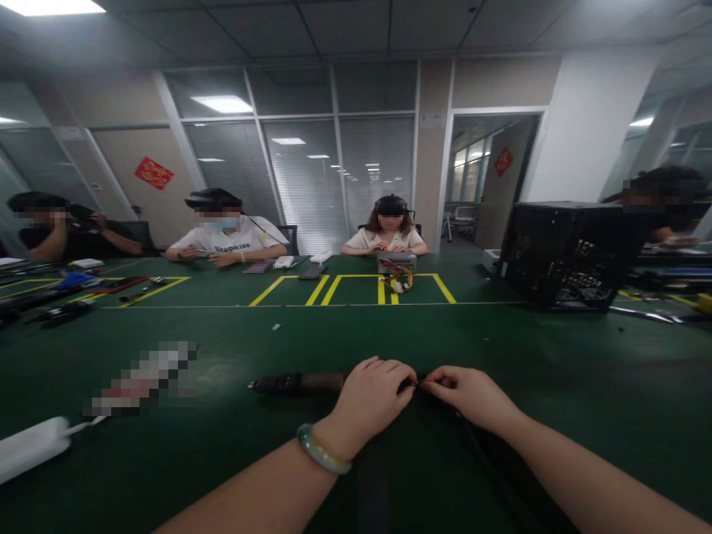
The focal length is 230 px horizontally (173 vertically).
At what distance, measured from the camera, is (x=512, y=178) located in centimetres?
271.2

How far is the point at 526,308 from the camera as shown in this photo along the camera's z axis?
0.592m

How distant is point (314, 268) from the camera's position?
1.082m

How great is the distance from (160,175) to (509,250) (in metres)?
4.044

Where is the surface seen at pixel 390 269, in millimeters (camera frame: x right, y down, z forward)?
(135, 11, 858)

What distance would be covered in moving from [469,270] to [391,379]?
851 mm

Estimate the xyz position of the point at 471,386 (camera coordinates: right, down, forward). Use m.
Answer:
(0.162, 0.221, 0.308)

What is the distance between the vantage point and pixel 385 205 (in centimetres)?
121.1

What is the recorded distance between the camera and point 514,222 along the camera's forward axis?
709 millimetres

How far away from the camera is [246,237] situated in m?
1.308

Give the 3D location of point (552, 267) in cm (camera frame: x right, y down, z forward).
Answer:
(50.5, 0.1, 54.5)

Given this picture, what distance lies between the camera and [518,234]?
0.683 m

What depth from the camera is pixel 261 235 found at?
1.257 m

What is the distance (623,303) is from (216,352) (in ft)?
3.579

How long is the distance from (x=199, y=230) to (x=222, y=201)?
30.4 cm

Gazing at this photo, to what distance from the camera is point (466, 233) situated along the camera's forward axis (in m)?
4.651
